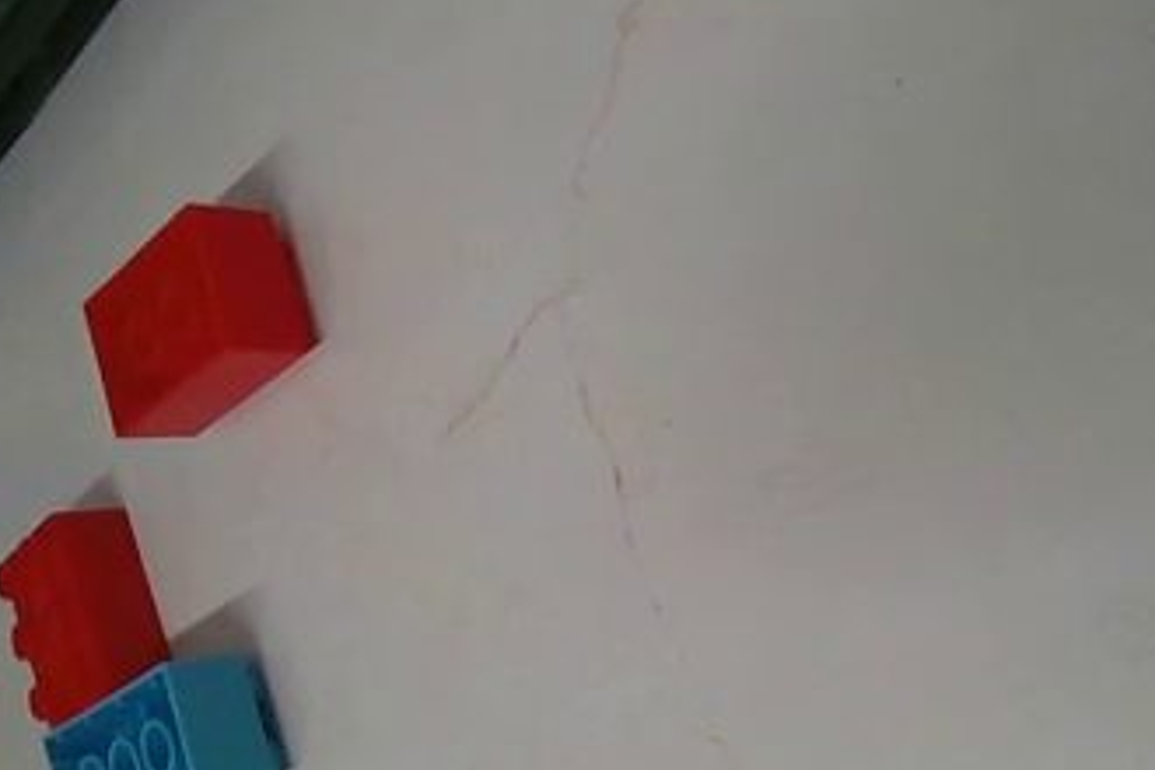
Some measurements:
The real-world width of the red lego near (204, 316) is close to 3.6 centimetres.
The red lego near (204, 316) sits 27.0 centimetres from the camera.
